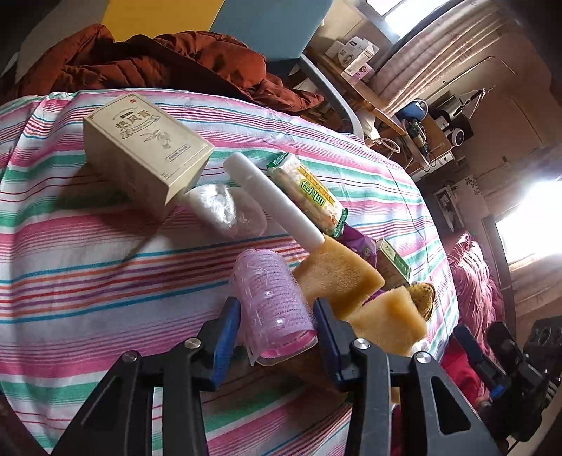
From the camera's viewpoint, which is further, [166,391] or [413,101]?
[413,101]

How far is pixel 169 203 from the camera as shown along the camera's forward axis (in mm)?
132

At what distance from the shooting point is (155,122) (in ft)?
0.382

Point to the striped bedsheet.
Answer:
(88, 263)

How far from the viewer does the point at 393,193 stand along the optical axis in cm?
42.5

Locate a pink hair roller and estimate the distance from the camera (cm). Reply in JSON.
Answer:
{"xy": [270, 281], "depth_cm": 11.0}

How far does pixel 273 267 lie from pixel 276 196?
56 mm

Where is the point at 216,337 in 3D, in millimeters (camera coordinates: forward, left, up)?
(79, 24, -37)

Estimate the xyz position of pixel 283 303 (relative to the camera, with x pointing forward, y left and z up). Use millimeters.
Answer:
(99, -4, -27)

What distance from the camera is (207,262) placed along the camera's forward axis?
15.7cm

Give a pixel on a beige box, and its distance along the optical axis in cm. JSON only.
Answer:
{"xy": [148, 147], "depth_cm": 10.8}

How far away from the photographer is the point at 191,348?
7.2 cm

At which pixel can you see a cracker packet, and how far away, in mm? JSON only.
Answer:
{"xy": [309, 193], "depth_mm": 223}

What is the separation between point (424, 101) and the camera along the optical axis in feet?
3.927

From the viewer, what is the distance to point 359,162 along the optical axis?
377 millimetres

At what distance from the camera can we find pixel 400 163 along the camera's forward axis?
166.2 cm

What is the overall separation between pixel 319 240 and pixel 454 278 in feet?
3.121

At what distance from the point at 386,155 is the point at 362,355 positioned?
6.089 feet

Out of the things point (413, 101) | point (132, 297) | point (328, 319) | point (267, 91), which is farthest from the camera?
point (413, 101)

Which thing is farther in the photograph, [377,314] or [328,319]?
[377,314]

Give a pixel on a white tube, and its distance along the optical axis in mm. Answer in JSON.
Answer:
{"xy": [270, 196], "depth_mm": 150}

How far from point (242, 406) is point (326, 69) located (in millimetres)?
1112
